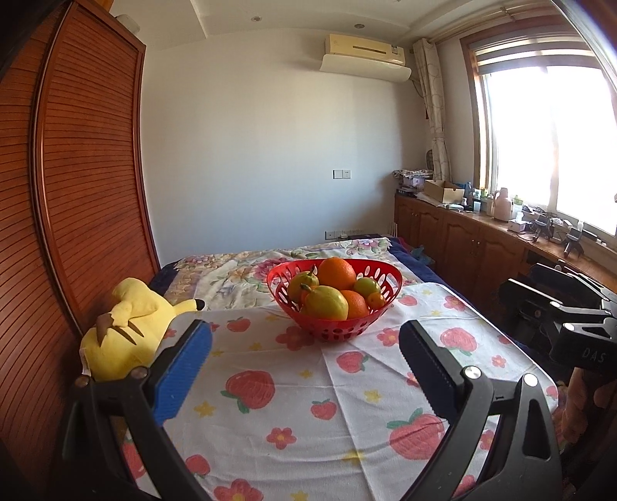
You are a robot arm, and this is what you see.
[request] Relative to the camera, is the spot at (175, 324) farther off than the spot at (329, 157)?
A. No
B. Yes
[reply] A
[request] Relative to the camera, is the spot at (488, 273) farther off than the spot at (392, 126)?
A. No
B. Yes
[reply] A
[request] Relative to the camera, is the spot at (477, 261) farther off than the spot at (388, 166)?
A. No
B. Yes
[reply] A
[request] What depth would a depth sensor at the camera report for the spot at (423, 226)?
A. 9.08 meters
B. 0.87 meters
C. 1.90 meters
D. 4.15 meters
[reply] C
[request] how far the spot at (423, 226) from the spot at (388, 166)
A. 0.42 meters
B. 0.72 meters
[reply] B
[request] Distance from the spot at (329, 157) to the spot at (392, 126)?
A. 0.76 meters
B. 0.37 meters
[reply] A
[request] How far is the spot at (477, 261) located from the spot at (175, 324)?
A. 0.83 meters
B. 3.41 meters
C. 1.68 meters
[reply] C
